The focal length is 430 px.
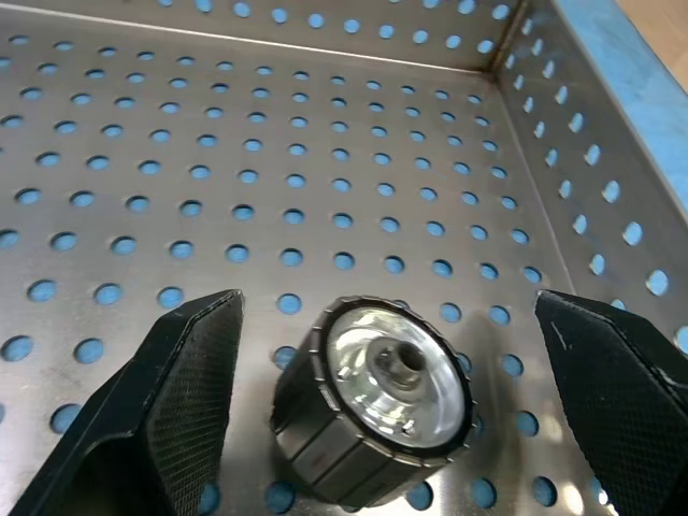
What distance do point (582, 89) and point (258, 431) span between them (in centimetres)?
14.9

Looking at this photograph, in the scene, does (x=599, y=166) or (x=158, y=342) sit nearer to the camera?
(x=158, y=342)

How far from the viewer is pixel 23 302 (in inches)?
4.03

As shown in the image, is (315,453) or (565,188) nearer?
(315,453)

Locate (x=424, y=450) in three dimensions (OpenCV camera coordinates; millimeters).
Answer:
(15, 34, 75)

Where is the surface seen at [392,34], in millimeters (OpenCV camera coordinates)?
(24, -98, 182)

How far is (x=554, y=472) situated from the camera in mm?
101

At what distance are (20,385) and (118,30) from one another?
0.142 metres

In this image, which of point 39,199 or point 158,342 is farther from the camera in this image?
point 39,199

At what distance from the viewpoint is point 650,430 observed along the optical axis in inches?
2.48

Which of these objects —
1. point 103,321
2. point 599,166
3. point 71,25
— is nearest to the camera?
point 103,321

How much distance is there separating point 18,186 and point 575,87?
0.182 metres

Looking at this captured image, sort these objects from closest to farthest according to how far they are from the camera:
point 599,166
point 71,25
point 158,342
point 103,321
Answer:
point 158,342, point 103,321, point 599,166, point 71,25

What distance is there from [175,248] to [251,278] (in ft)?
0.078

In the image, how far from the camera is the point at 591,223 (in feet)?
0.437

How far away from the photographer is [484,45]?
0.618ft

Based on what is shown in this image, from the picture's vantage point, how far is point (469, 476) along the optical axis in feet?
0.322

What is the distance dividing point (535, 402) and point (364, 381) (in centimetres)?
5.7

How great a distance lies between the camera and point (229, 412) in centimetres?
9.5

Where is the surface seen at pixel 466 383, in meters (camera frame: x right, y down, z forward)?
(0.025, 0.024, 0.081)

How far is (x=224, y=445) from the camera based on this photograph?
0.303ft

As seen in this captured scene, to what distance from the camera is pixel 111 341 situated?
101 mm

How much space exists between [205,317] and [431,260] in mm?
77
